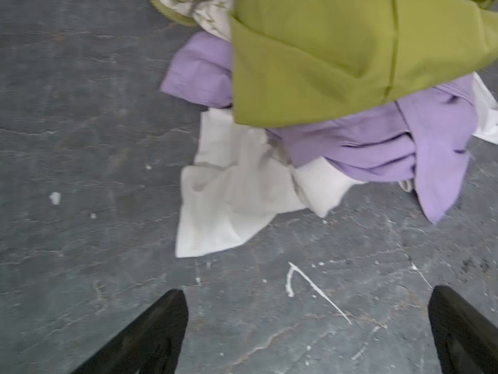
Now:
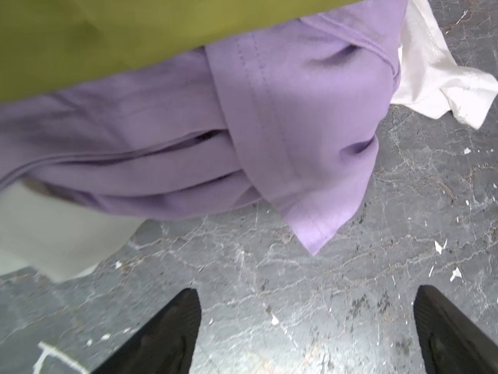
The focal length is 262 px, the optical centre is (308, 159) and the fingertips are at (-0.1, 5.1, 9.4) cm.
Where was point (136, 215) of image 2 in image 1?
[362, 178]
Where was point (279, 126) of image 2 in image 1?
[431, 133]
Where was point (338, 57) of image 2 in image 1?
[450, 101]
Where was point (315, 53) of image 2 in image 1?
[441, 99]
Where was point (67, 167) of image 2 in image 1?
[343, 148]
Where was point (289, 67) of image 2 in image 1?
[432, 105]
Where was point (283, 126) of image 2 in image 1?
[433, 133]
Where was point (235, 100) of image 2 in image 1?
[413, 119]
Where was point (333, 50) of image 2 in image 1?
[447, 98]
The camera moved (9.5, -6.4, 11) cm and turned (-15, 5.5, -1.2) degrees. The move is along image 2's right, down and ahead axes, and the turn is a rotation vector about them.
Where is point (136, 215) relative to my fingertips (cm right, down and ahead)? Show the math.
Same point in image 1: (362, 178)
Lens distortion: small
With the camera's turn undone = (362, 178) rotated by (15, -5.5, 1.2) degrees = (337, 110)
Disparity in x = 337 − 136 = 201 px
Pixels from centre = 337 − 308 = 29 px
Depth = (focal length × move right − pixels from centre × move ahead) / disparity = (262 × 9.5 − 29 × 11) / 201 = (2489 − 319) / 201 = 2170 / 201 = 10.8 cm
Right of the camera = (x − centre x) × depth / focal length = (136 − 308) × 10.8 / 262 = -7.1 cm
Down from the camera = (y − centre y) × depth / focal length = (215 − 159) × 10.8 / 262 = 2.3 cm
Offset = (right, down, depth) − fingertips = (-7.1, 2.3, 10.8) − (-0.1, 5.1, 9.4) = (-7.0, -2.8, 1.4) cm
Between the fingers? no
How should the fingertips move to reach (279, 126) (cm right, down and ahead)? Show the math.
Same point in image 1: (431, 133)
Lens distortion: small
With the camera's turn undone = (431, 133) rotated by (15, -5.5, 1.2) degrees = (409, 65)
Disparity in x = 409 − 279 = 130 px
Pixels from centre = 409 − 308 = 101 px
Depth = (focal length × move right − pixels from centre × move ahead) / disparity = (262 × 9.5 − 101 × 11) / 130 = (2489 − 1111) / 130 = 1378 / 130 = 10.6 cm
Right of the camera = (x − centre x) × depth / focal length = (279 − 308) × 10.6 / 262 = -1.2 cm
Down from the camera = (y − centre y) × depth / focal length = (126 − 159) × 10.6 / 262 = -1.3 cm
Offset = (right, down, depth) − fingertips = (-1.2, -1.3, 10.6) − (-0.1, 5.1, 9.4) = (-1.1, -6.4, 1.2) cm
Between the fingers? no
